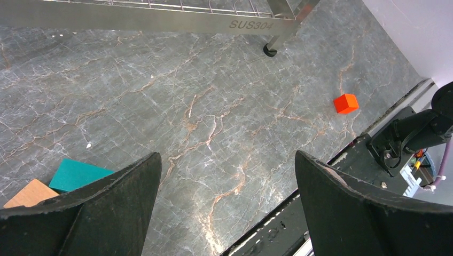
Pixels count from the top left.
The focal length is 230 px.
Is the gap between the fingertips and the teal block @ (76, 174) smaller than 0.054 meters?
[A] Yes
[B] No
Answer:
B
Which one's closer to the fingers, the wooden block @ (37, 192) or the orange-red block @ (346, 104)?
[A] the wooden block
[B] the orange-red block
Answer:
A
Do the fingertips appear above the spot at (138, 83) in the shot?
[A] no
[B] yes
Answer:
A
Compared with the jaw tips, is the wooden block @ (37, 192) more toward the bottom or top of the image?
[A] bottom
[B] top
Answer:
A
